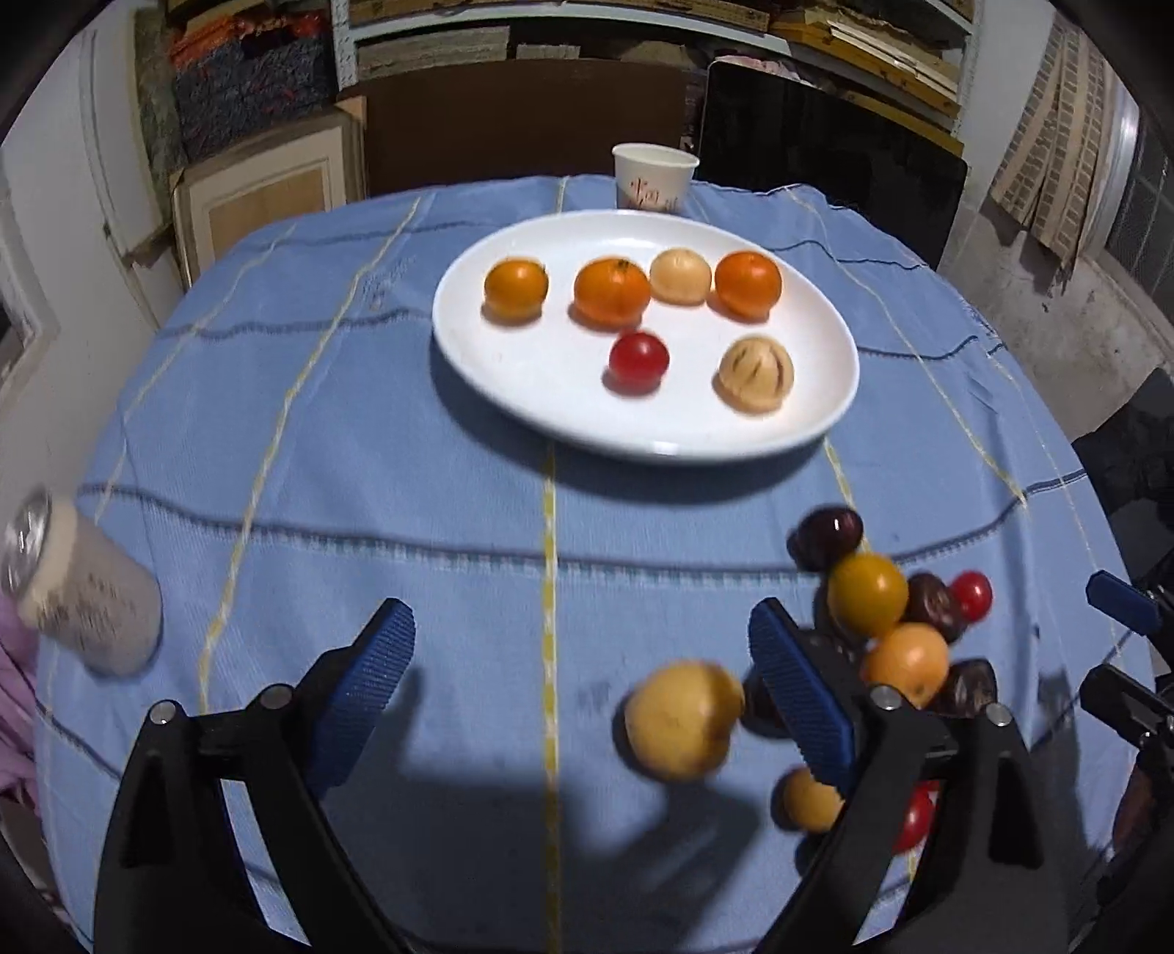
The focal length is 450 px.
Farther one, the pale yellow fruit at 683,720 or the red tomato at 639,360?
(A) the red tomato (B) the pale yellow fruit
A
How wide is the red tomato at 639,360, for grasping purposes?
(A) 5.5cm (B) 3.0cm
B
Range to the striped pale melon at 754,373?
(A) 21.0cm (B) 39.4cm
A
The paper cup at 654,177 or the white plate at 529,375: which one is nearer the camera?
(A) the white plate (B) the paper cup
A
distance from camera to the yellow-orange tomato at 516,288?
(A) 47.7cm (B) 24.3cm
B
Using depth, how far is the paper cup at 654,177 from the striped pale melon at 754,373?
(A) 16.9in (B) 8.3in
B
